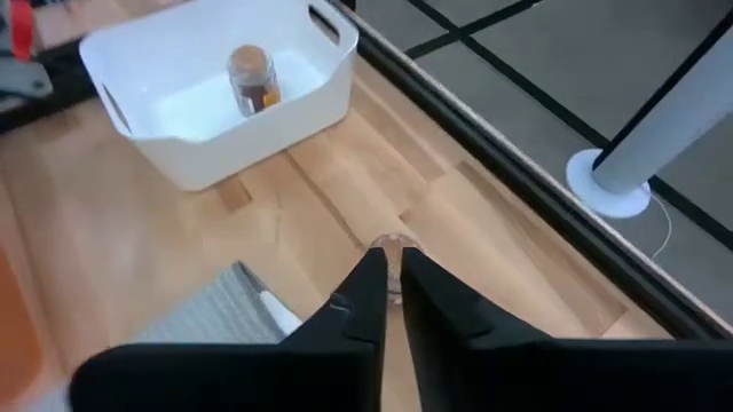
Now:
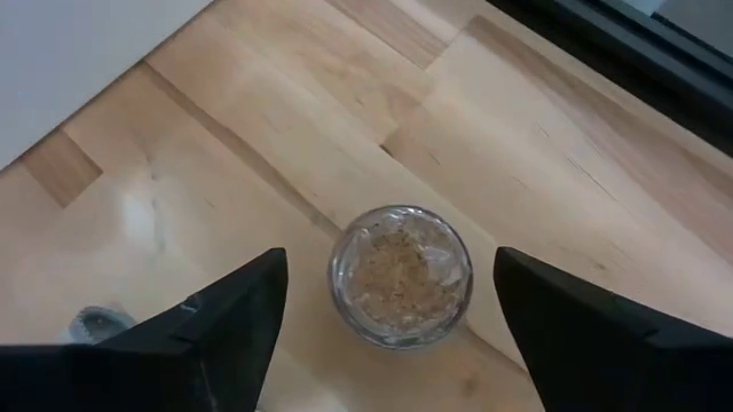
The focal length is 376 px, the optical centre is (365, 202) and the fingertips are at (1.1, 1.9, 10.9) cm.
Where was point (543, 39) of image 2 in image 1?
[497, 180]
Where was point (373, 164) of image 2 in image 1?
[393, 224]
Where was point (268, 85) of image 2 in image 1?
[346, 174]
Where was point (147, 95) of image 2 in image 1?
[283, 167]
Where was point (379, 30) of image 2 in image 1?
[410, 158]
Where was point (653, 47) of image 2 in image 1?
[544, 193]
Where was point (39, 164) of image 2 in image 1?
[223, 190]
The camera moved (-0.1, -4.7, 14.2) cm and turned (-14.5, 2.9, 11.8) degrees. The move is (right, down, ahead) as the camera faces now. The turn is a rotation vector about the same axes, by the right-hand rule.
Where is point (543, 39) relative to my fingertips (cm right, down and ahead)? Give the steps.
Same point in image 1: (497, 180)
Lens distortion: small
With the camera's turn undone = (497, 180) rotated by (14.5, -2.9, -11.8) degrees = (465, 56)
Parallax in x = 465 - 543 = -78 px
Pixels from centre = 465 - 365 = 100 px
Depth = (focal length × move right - pixels from centre × move ahead) / parallax = (376 × (-0.1) - 100 × 14.2) / (-78) = (-37.6 - 1420) / (-78) = -1457.6 / (-78) = 18.7 cm
Right of the camera ≈ 9.0 cm
Down from the camera ≈ -8.2 cm
Offset = (right, down, depth) - fingertips = (9.0, -8.2, 18.7) - (1.1, 1.9, 10.9) = (7.9, -10.1, 7.8) cm
Would closing now pinch that exact spot? no
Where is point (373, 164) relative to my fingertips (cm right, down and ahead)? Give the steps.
Same point in image 1: (393, 224)
Lens distortion: small
With the camera's turn undone = (393, 224) rotated by (14.5, -2.9, -11.8) degrees = (368, 124)
Parallax in y = 124 - 164 = -40 px
Pixels from centre = 124 - 202 = -78 px
Depth = (focal length × move down - pixels from centre × move ahead) / parallax = (376 × (-4.7) - (-78) × 14.2) / (-40) = (-1767.2 - (-1107.6)) / (-40) = -659.6 / (-40) = 16.5 cm
Right of the camera = (x - centre x) × depth / focal length = (373 - 365) × 16.5 / 376 = 0.4 cm
Down from the camera = (y - centre y) × depth / focal length = (164 - 202) × 16.5 / 376 = -1.7 cm
Offset = (right, down, depth) - fingertips = (0.4, -1.7, 16.5) - (1.1, 1.9, 10.9) = (-0.7, -3.6, 5.6) cm
Would closing now pinch that exact spot? no
